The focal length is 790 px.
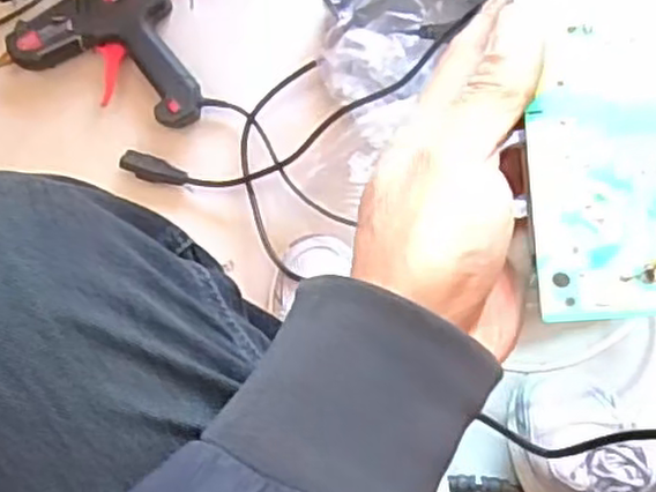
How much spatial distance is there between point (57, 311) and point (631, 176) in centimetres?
21.3

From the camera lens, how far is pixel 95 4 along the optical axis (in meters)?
0.736

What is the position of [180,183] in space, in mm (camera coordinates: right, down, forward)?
(-144, -61, 760)

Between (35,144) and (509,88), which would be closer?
(509,88)

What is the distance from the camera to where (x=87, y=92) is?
76.6 cm

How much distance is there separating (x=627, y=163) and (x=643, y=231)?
25 millimetres

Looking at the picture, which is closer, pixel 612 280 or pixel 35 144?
pixel 612 280

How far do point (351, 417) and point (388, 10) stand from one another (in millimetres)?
515

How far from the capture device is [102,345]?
0.282 m

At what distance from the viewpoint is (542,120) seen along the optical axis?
305mm

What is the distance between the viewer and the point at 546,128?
1.000 ft

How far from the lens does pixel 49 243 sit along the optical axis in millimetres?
282

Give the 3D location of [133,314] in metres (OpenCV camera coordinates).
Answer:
(-0.073, 0.026, 0.290)

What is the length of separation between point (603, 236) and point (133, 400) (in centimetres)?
18.2

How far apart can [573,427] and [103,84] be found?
1.743 feet

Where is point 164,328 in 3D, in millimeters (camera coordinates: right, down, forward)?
(-63, 32, 297)

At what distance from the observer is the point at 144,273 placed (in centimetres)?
30.5

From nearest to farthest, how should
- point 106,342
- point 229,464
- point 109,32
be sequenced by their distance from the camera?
point 229,464 → point 106,342 → point 109,32

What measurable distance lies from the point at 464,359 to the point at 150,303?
0.118 meters

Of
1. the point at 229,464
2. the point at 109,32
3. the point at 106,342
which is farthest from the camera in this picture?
the point at 109,32

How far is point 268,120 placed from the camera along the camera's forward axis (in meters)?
0.740

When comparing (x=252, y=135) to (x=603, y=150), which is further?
(x=252, y=135)

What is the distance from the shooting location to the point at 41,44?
0.742 metres
